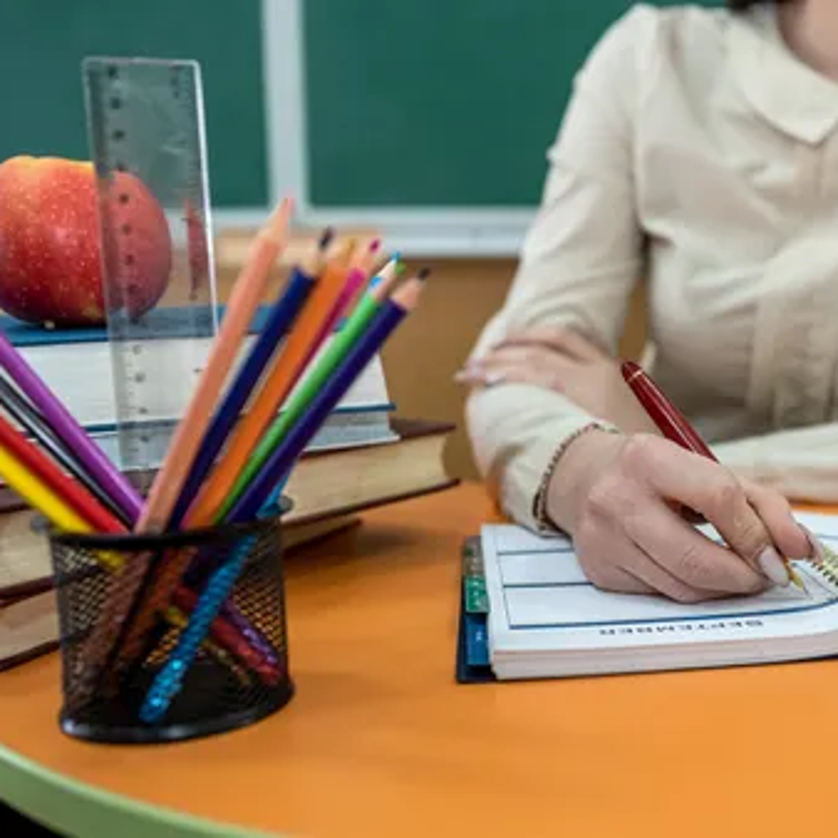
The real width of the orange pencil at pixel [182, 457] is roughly 0.8 cm.
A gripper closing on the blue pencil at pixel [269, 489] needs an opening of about 0.8 cm.
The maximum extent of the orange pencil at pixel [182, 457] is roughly 17.0 cm.
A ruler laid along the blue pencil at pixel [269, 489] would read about 17.5 cm.
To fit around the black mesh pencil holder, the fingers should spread 8.0 cm.
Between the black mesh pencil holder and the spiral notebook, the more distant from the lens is the spiral notebook.
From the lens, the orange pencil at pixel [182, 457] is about 68.2 cm away.
